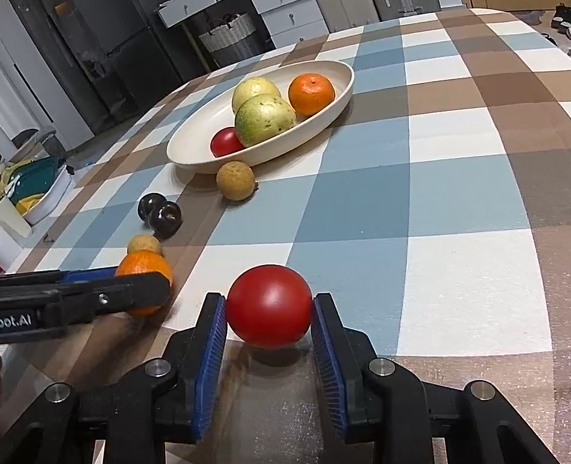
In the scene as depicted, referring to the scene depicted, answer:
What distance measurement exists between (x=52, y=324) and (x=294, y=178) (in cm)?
18.3

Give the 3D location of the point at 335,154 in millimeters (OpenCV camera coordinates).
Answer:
(37, -57, 245)

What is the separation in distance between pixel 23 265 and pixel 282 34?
1865 millimetres

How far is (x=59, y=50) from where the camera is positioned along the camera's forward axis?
7.058 feet

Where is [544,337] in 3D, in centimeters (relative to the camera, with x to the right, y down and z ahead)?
(10.2, 4.2, 10.1)

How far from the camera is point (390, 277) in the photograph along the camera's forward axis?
154 mm

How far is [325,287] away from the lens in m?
0.165

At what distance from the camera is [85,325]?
21.3 centimetres

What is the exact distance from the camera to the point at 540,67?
0.227m

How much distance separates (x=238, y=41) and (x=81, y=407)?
7.000 ft

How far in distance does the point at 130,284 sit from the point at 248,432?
92 millimetres

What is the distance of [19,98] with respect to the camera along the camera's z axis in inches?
100.78

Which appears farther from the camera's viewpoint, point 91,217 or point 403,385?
point 91,217

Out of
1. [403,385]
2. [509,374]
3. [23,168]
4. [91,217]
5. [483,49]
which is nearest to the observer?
[403,385]

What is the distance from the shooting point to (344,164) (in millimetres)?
232

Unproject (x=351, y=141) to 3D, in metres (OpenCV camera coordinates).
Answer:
(0.050, -0.069, 0.250)

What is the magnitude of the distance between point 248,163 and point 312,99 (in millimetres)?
84

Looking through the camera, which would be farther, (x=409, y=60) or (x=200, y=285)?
(x=409, y=60)

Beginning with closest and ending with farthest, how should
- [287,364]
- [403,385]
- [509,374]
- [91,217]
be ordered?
1. [403,385]
2. [509,374]
3. [287,364]
4. [91,217]

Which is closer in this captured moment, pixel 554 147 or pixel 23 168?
pixel 554 147

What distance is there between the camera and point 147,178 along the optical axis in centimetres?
35.9

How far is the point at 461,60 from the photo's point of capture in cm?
28.7

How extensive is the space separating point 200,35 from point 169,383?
2.416 metres
